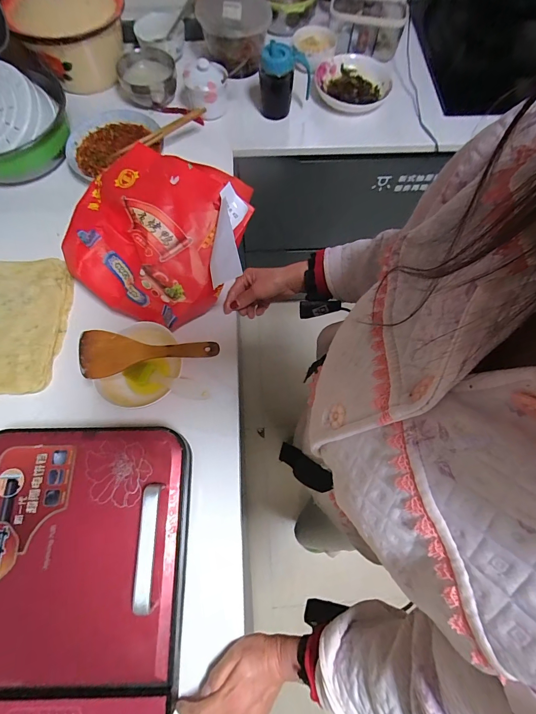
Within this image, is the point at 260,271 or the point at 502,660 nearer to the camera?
the point at 502,660

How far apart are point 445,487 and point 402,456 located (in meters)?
0.030

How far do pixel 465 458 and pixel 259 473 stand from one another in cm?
123.1

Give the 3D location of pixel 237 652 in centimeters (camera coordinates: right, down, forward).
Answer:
(-3.8, 37.1, 41.6)

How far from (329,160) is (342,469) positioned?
77.8 cm

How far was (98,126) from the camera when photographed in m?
0.742

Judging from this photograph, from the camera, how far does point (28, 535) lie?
403mm

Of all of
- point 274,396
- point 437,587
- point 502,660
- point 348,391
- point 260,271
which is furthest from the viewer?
point 274,396

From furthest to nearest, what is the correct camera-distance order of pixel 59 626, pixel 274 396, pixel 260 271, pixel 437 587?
1. pixel 274 396
2. pixel 260 271
3. pixel 59 626
4. pixel 437 587

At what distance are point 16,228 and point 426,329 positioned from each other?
2.884 ft

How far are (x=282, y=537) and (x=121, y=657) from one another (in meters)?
0.975

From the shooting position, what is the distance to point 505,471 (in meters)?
0.167

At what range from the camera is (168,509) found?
0.417m

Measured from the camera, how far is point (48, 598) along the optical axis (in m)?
0.385

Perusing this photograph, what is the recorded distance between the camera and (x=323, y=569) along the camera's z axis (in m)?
1.221

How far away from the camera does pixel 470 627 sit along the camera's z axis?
0.175 metres

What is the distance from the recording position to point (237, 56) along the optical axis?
2.601ft

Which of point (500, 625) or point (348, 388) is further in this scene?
point (348, 388)

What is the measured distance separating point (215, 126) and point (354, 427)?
820 millimetres

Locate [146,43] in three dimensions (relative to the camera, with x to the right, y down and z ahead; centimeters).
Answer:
(-28.1, -72.5, 76.7)

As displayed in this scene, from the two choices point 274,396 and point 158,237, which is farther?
point 274,396

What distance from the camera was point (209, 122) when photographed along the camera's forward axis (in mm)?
778

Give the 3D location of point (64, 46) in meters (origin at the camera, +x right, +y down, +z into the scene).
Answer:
(-0.420, -0.640, 0.685)
